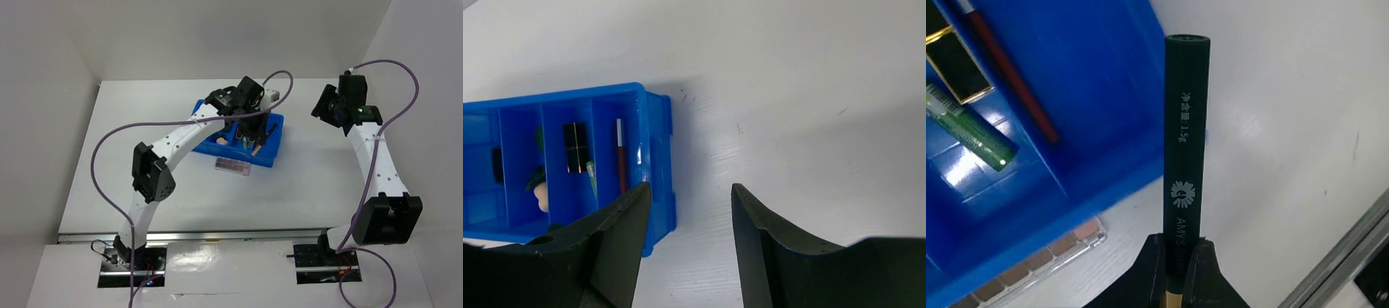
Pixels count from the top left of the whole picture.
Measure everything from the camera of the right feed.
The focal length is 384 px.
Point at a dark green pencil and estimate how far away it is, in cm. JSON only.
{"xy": [1181, 151], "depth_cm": 11.6}
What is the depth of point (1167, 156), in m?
0.118
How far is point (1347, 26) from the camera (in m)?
0.341
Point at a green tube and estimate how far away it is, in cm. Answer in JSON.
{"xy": [960, 125], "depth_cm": 23.6}
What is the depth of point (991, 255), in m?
0.213
